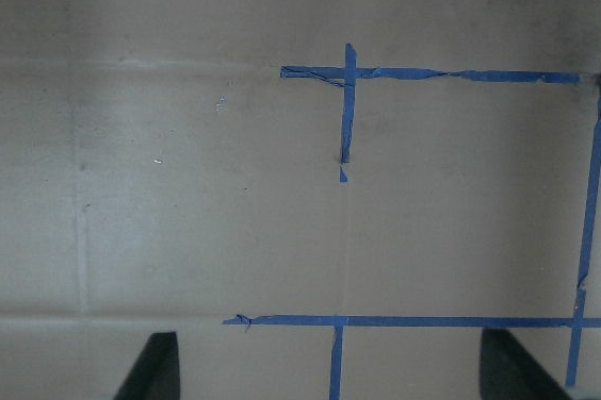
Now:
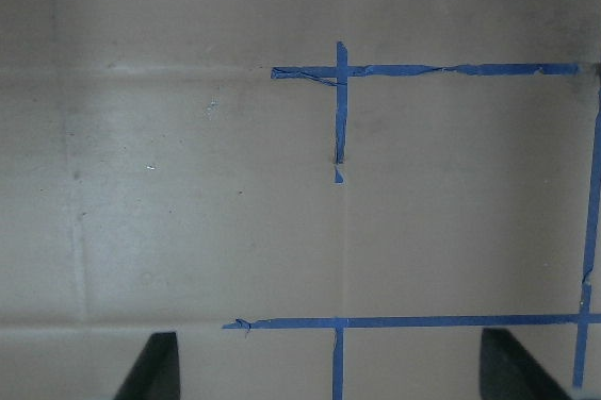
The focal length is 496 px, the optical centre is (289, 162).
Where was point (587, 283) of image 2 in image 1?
[582, 288]
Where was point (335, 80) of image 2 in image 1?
[343, 81]
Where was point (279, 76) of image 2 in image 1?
[288, 75]
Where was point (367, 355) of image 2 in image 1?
[365, 354]
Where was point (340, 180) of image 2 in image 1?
[344, 179]
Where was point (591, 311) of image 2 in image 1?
[585, 315]
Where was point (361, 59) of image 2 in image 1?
[369, 61]
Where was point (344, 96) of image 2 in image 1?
[351, 97]
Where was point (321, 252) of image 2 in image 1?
[323, 250]
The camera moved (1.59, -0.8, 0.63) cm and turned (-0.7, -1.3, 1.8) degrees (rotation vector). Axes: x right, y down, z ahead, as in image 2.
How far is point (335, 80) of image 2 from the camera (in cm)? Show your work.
Match in image 1: (343, 81)
Lens distortion: small
With the camera's turn undone = (343, 81) rotated by (0.7, 1.3, -1.8) degrees = (352, 73)
Disparity in x = 352 - 335 = 17 px
Pixels from centre = 352 - 289 = 63 px
Depth = (focal length * move right - pixels from centre * move ahead) / disparity = (496 * 1.59 - 63 * 0.63) / 17 = (788.64 - 39.69) / 17 = 748.95 / 17 = 44.1 cm
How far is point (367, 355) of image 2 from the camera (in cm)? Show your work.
Match in image 1: (365, 354)
Lens distortion: small
With the camera's turn undone = (365, 354) rotated by (0.7, 1.3, -1.8) degrees = (382, 345)
Disparity in x = 382 - 367 = 15 px
Pixels from centre = 382 - 289 = 93 px
Depth = (focal length * move right - pixels from centre * move ahead) / disparity = (496 * 1.59 - 93 * 0.63) / 15 = (788.64 - 58.59) / 15 = 730.05 / 15 = 48.7 cm
